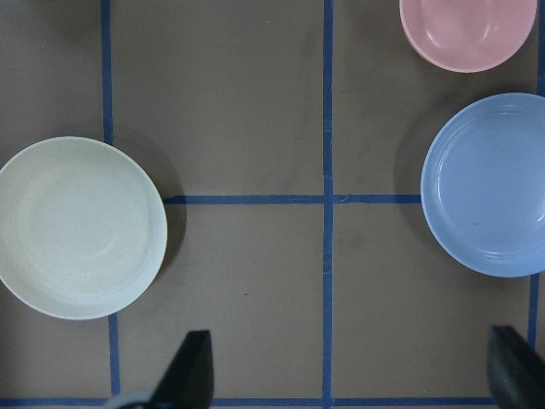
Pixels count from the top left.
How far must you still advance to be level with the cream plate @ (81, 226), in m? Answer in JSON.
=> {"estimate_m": 0.344}
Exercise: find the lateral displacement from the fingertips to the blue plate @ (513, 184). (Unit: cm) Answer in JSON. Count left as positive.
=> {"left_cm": -21.2}
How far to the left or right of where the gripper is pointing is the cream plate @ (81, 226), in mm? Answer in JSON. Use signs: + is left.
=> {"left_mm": 274}
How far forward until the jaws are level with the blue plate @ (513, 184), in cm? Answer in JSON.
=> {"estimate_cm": 35.4}
